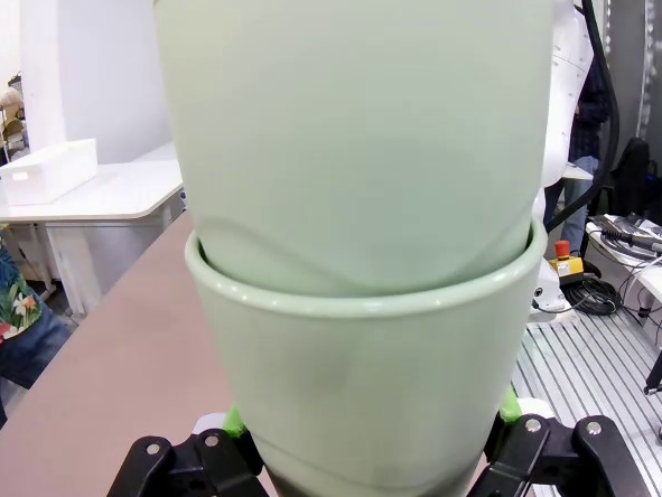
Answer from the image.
> How far does the spot at x=441, y=310 lie from the point of view of this shot, in millimeters? Just the number.
63
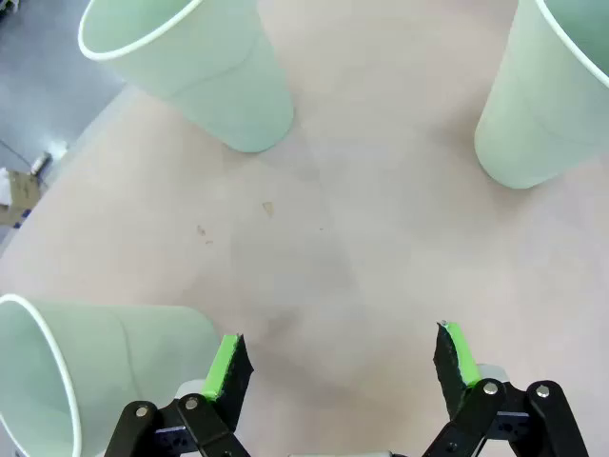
> How far does the spot at x=211, y=42 lie from the point of view of this shot, in millimeters? Just the number.
135
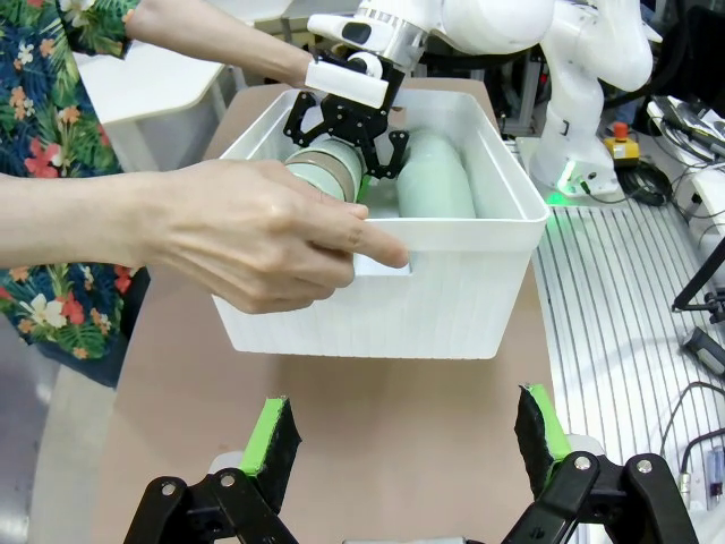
> How far does the spot at x=645, y=197 lie from the point of view of this shot, in millimeters? Just the number.
821
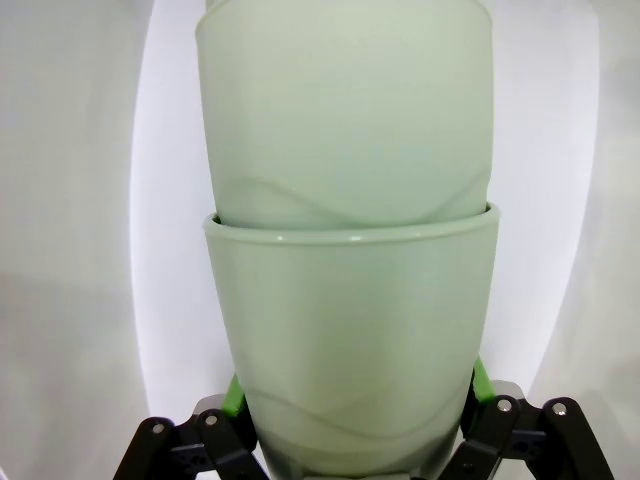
> How far does the spot at x=499, y=406 lie from the point of view of this shot, in millimeters? Just the number.
89
